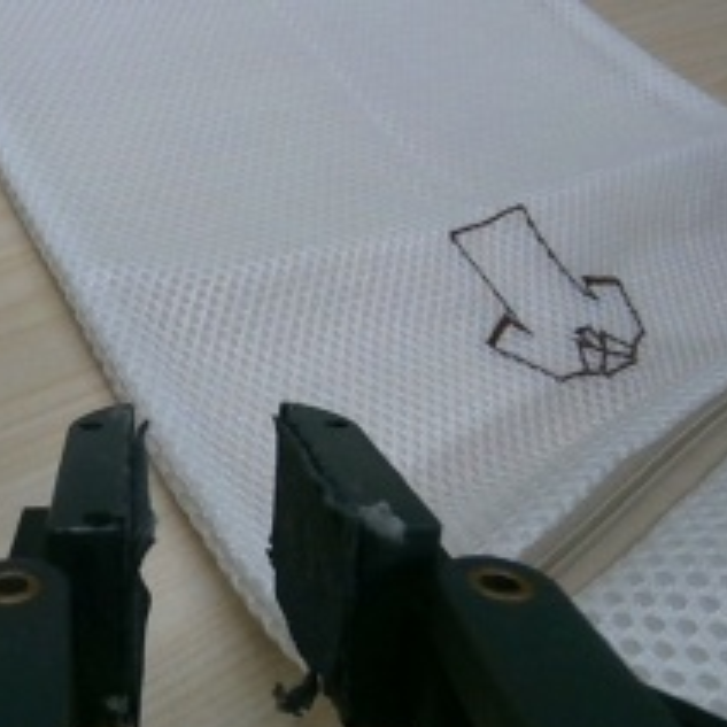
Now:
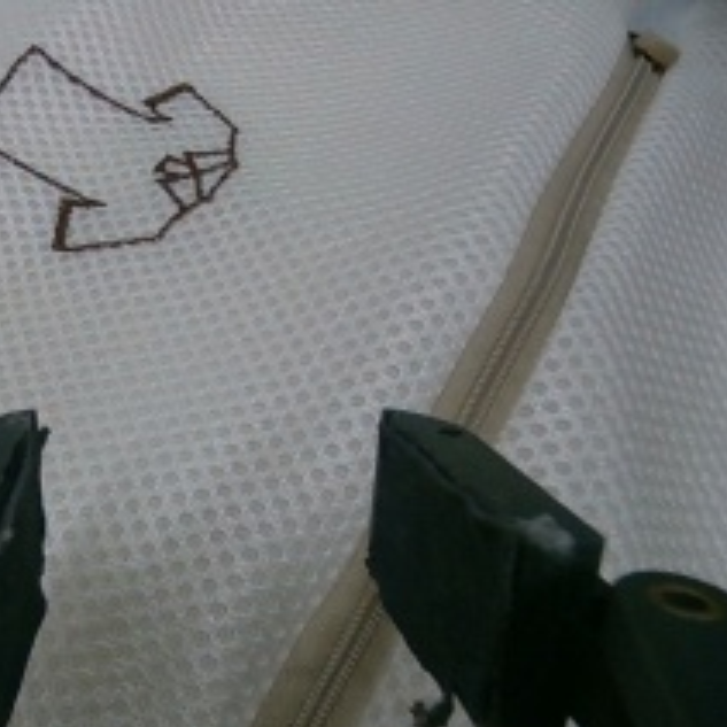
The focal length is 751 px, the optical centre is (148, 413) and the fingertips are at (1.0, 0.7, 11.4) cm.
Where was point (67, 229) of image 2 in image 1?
[501, 335]
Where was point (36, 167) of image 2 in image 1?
[494, 285]
